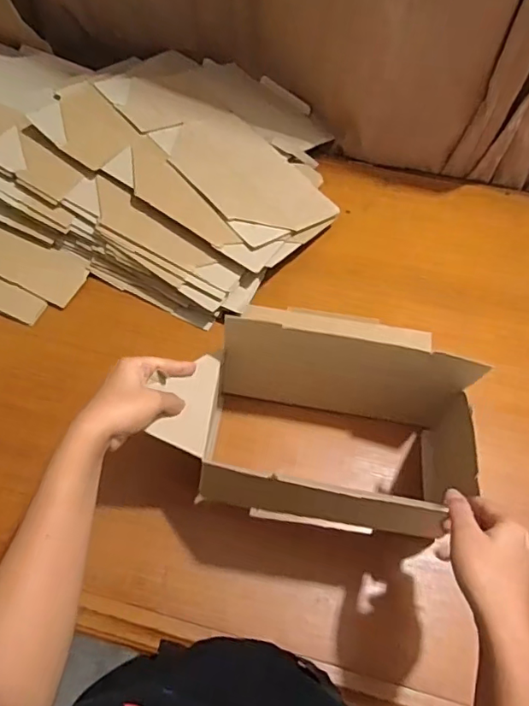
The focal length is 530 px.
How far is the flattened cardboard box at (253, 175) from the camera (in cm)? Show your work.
Edges: (183, 124), (304, 231)
Real size ≈ 24.3 cm
Apparent size = √((304 − 183)² + (231 − 124)²) = 162 px
Depth = focal length × real size ÷ apparent size = 530 × 24.3 ÷ 162 = 79.5 cm
